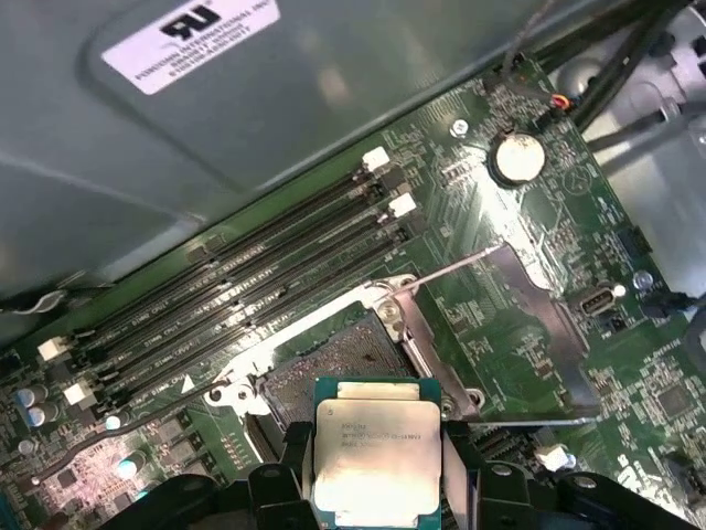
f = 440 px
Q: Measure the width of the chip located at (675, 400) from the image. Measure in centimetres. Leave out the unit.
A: 1.3
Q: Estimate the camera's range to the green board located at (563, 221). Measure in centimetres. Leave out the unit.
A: 18.5
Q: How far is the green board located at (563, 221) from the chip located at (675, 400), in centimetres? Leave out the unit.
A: 9.0
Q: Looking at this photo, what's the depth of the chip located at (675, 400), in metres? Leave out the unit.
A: 0.184
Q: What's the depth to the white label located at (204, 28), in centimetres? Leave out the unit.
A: 7.6
